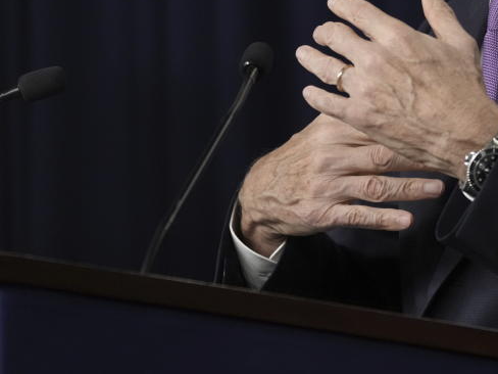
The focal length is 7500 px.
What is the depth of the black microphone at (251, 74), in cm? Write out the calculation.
Edges: (264, 43), (149, 273)
Physical size parallel to the image plane ≈ 19.4 cm
Size in pixels = √((264 - 149)² + (273 - 43)²) = 257 px
Depth = focal length · physical size / size in pixels = 7500 · 19.4 / 257 = 566.1 cm
